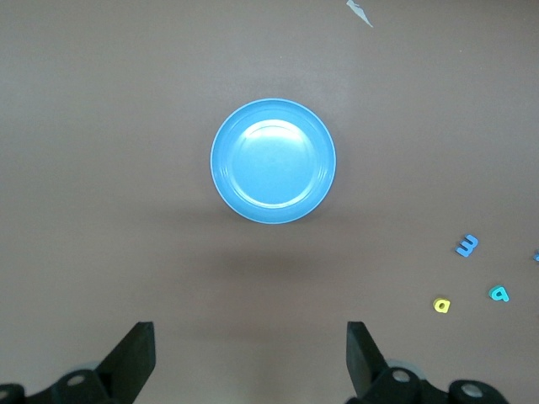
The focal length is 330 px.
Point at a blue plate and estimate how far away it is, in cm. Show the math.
Pixel: (272, 159)
Edges: (210, 161), (335, 161)
Size in pixels = 335 - 210 = 125 px
True size ≈ 19.7 cm
Distance from the camera = focal length · true size / size in pixels = 330 · 19.7 / 125 = 52.0 cm
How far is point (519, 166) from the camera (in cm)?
54.0
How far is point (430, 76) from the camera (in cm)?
51.3
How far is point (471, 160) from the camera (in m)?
0.538
